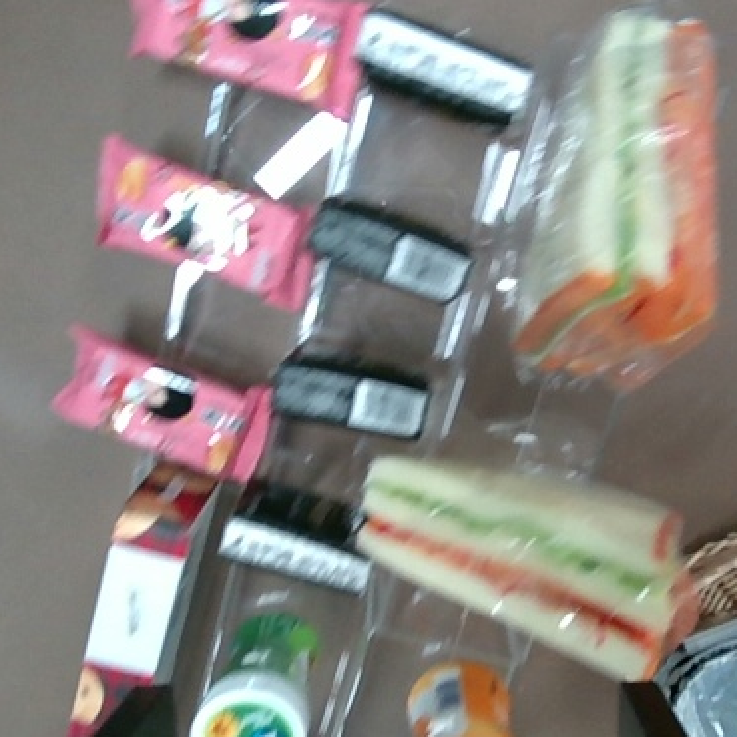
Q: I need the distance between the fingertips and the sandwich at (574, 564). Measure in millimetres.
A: 146 mm
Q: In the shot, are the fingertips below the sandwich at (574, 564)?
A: yes
